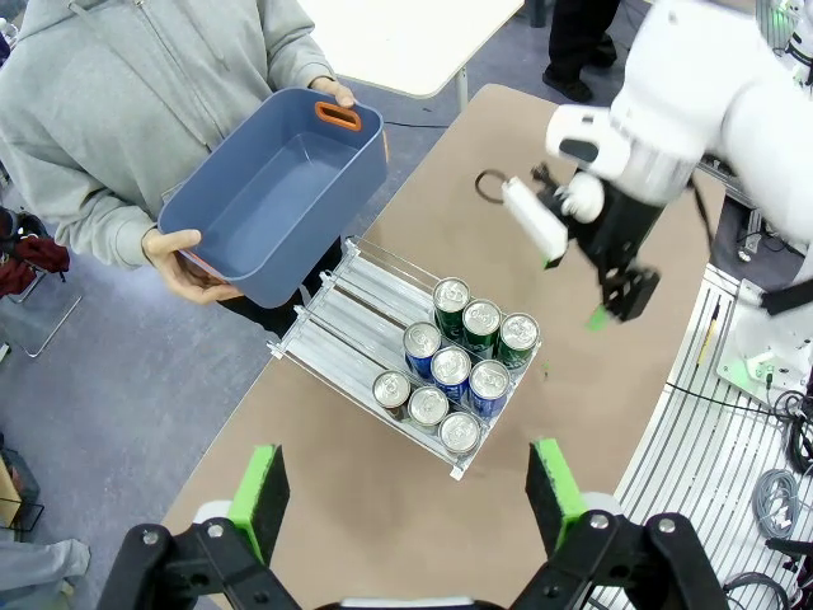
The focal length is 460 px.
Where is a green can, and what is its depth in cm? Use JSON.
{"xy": [521, 329], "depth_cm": 58.3}
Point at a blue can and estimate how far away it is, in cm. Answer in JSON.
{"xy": [450, 362], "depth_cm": 57.8}
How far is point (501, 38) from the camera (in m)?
2.386
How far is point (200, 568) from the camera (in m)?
0.086
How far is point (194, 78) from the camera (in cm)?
52.5
